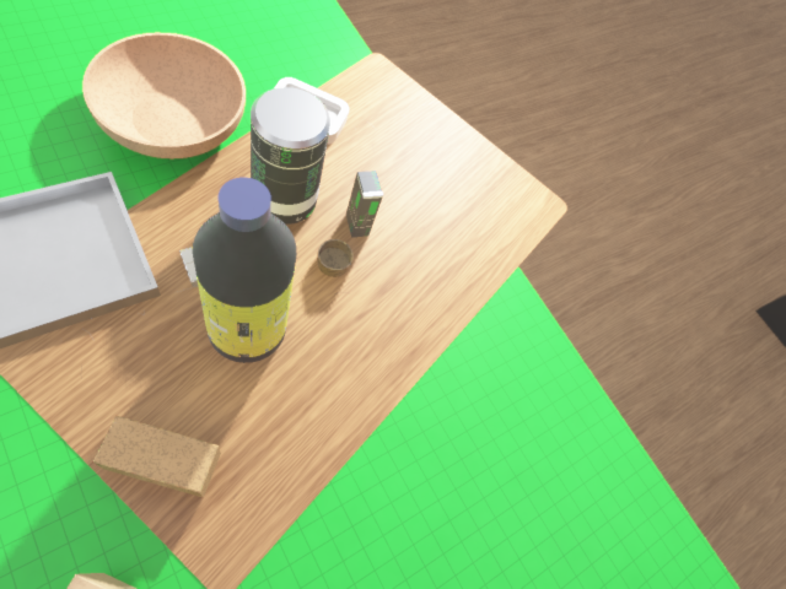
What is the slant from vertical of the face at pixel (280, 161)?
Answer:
Around 0°
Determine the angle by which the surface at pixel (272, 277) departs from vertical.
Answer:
Around 28°
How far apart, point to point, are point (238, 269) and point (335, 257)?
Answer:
Around 19.9 cm
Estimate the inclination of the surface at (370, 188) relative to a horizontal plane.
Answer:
Around 1°
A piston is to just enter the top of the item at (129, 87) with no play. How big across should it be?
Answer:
Around 14.1 cm
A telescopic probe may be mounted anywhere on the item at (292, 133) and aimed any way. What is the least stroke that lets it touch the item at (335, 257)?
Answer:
Around 3.6 cm
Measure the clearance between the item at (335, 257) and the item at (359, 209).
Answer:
Around 1.8 cm
